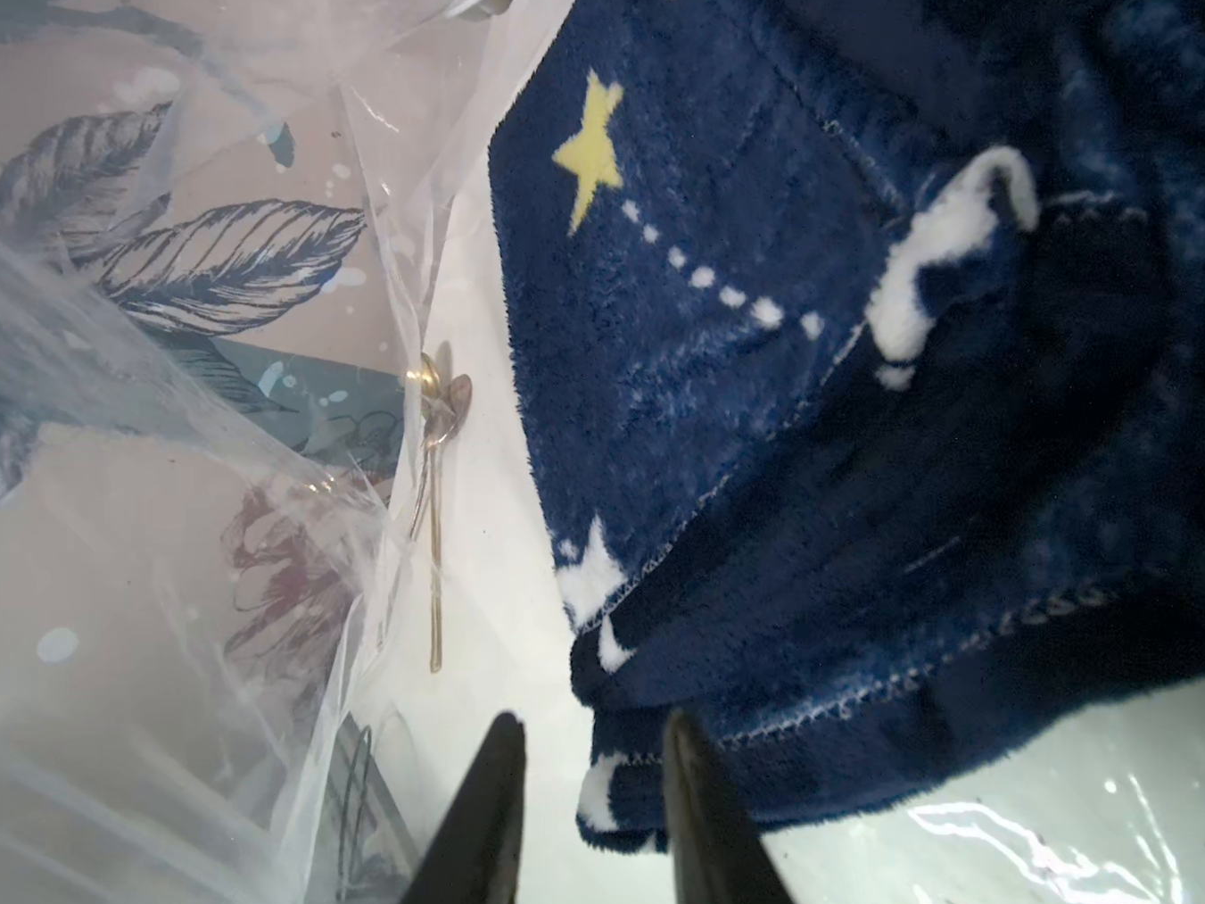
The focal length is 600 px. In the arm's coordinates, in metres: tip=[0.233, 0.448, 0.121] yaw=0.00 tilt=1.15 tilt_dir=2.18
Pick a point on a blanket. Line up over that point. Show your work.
Blanket: pixel (882, 348)
Going straight down, the gripper lands at: (878, 711)
Offset right in the image ≈ 0.024 m
Offset up in the image ≈ 0.078 m
Image right, in the arm's axes = (cos(yaw), sin(yaw)) = (cos(0.00), sin(0.00)) = (1.000, 0.000)
Image up, in the arm's axes = (-sin(yaw), cos(yaw)) = (0.000, 1.000)
Move = offset right × image right + offset up × image up = 0.024 × (1.000, 0.000) + 0.078 × (0.000, 1.000) = (0.024, 0.078) m
Goal = tip + move = (0.233, 0.448) + (0.024, 0.078) = (0.257, 0.526) m
Distance to move = √(0.024² + 0.078²) = 0.082 m
Already lined up (within 0.02 m)? 0.082 ≥ 0.02, so no
